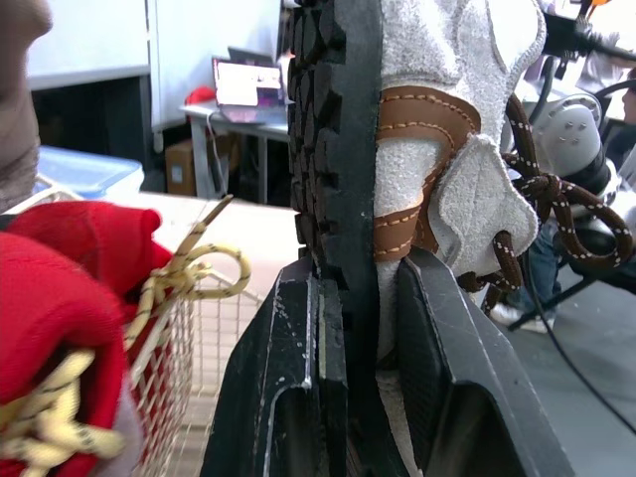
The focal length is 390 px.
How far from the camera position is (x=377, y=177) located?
3.08 inches

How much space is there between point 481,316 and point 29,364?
0.101m

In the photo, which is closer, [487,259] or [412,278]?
[412,278]

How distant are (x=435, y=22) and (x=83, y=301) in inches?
4.20

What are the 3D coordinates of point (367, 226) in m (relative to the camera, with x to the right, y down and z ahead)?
(0.009, -0.002, 0.077)

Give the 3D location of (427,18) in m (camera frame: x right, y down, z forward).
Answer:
(0.021, -0.044, 0.077)

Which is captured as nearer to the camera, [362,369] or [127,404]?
[362,369]

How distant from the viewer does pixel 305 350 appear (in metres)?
0.061

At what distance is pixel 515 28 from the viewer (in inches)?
3.47

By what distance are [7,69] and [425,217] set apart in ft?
0.622

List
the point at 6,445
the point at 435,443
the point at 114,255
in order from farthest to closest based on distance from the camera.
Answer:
the point at 114,255, the point at 6,445, the point at 435,443

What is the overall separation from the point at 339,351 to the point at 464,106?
2.23 inches

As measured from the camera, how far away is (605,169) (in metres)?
0.295

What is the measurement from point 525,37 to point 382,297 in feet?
0.225

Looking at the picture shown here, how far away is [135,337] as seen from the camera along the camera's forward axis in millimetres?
171

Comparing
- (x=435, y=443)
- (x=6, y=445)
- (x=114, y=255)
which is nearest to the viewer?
(x=435, y=443)

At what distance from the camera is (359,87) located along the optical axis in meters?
0.073

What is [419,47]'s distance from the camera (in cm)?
7.7

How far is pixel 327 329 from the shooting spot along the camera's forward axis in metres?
0.067

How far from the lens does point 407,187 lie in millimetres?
80

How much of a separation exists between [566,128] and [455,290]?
0.250 meters

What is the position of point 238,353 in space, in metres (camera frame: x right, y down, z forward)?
(-0.014, 0.019, 0.064)

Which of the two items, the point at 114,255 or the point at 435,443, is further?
the point at 114,255
